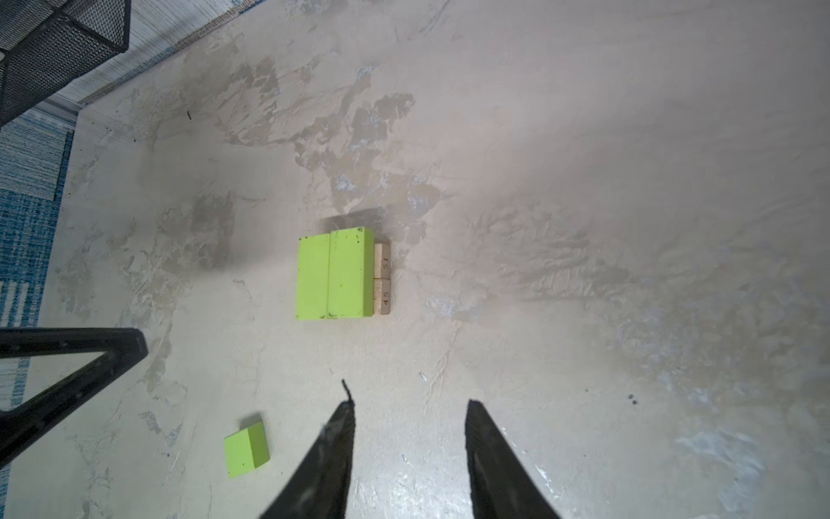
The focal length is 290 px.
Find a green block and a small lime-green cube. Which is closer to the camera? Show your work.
Green block: pixel (350, 249), depth: about 21.1 cm
Small lime-green cube: pixel (246, 455), depth: about 23.8 cm
Comparison: 21.1 < 23.8
Closer to the camera: green block
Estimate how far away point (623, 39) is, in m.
0.190
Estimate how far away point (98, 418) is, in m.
0.350
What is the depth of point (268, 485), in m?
0.243
